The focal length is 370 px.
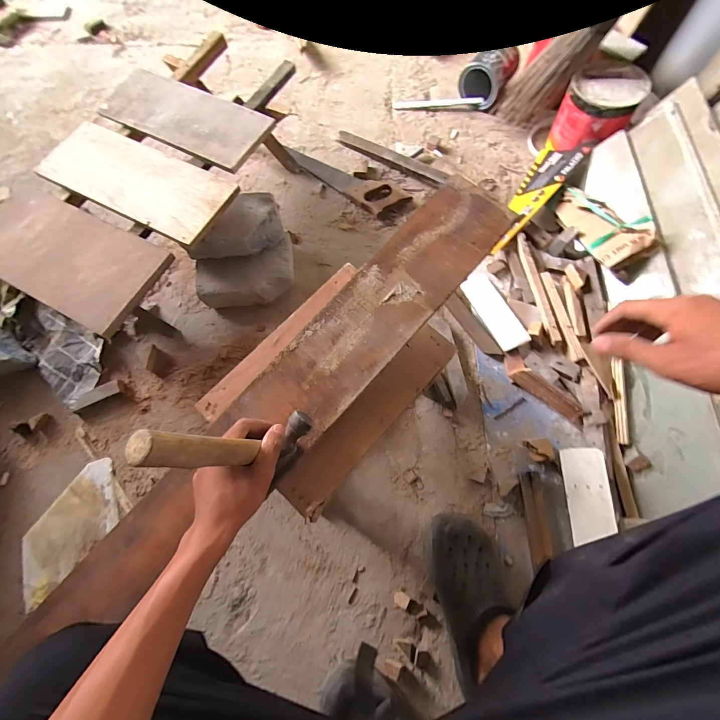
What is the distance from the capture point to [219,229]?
0.720m

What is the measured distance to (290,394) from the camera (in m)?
0.492

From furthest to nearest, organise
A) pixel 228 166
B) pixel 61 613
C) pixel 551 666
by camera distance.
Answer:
pixel 228 166 → pixel 61 613 → pixel 551 666

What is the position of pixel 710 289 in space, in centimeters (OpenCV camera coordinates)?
(60.0, -12.1, 62.7)

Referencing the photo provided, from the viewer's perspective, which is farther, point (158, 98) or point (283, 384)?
point (158, 98)

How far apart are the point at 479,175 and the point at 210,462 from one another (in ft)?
3.012

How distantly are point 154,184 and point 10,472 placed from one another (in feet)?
2.034

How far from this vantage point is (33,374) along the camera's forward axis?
2.528ft

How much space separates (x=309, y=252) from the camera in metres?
0.865

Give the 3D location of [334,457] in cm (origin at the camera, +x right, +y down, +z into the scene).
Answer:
(-3.4, 13.1, 49.5)

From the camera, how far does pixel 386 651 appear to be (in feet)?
1.973

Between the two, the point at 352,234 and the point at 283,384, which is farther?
the point at 352,234

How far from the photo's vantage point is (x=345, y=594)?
631 millimetres

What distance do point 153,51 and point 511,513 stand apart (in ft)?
5.394

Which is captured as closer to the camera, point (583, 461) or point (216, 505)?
point (216, 505)

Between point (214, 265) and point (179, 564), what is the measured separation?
61.6 cm

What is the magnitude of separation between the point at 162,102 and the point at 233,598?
0.983 metres

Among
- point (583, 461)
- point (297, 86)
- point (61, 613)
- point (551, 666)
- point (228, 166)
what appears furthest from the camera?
point (297, 86)

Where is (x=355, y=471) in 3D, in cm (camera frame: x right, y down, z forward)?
(-0.8, 21.1, 69.3)

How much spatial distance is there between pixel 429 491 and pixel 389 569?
152 millimetres

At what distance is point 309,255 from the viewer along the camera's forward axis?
0.863m

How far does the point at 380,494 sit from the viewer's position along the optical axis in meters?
0.683

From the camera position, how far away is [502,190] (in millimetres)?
906
